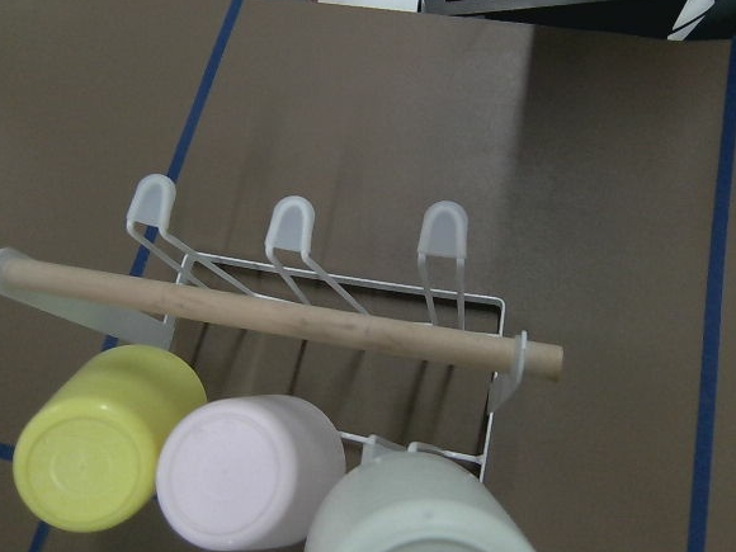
In camera coordinates, point (161, 338) has a depth of 15.8 in.
Comparing the wooden dowel @ (283, 312) and point (707, 170), the more distant object is point (707, 170).
The z-distance from the camera to point (732, 348) is 14.7 in.
